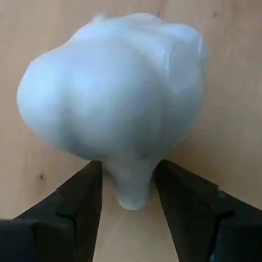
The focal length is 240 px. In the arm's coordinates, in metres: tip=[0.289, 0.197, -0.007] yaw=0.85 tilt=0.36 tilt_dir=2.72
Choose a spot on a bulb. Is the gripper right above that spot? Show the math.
Bulb: pixel (111, 87)
Going straight down, the gripper lands at: (131, 174)
Gap right in the image ≈ -0.004 m
Gap up in the image ≈ 0.034 m
Image right, in the arm's axes = (cos(yaw), sin(yaw)) = (cos(0.85), sin(0.85)) = (0.660, 0.751)
Image up, in the arm's axes = (-sin(yaw), cos(yaw)) = (-0.751, 0.660)
Move = gap right · image right + gap up · image up = -0.004 · (0.660, 0.751) + 0.034 · (-0.751, 0.660) = (-0.028, 0.019) m
Goal = tip + move = (0.289, 0.197) + (-0.028, 0.019) = (0.261, 0.216) m
Distance to move = √((-0.028)² + 0.019²) = 0.034 m
Lined up (within 0.02 m)? 0.034 ≥ 0.02, so no
